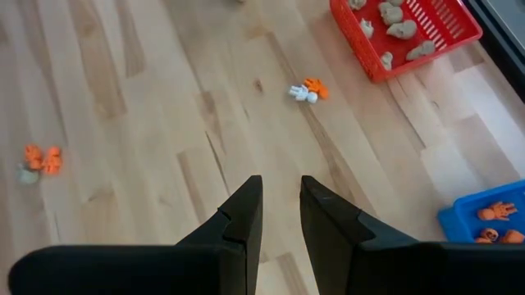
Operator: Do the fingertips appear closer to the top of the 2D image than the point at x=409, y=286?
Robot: Yes.
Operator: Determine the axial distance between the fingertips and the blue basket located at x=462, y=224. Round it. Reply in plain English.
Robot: The blue basket located at x=462, y=224 is 4 in ahead.
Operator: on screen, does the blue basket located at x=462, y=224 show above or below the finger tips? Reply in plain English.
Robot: In the image, the blue basket located at x=462, y=224 is below the finger tips.
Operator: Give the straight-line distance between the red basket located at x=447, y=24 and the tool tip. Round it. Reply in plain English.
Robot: Something like 13 in.
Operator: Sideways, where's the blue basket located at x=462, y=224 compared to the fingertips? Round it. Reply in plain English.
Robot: Probably 7 in to the right.
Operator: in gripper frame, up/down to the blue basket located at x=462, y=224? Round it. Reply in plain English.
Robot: You need 4 in down.
